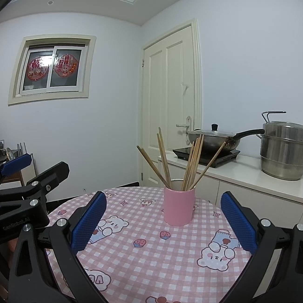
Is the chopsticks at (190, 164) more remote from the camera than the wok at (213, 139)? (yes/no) no
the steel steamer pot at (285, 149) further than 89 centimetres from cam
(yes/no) no
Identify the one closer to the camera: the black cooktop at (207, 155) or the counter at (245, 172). the counter
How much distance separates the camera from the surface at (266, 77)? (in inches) 24.4 inches
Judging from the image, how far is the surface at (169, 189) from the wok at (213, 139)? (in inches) 17.5 inches
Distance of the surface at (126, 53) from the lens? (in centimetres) 160.9 centimetres
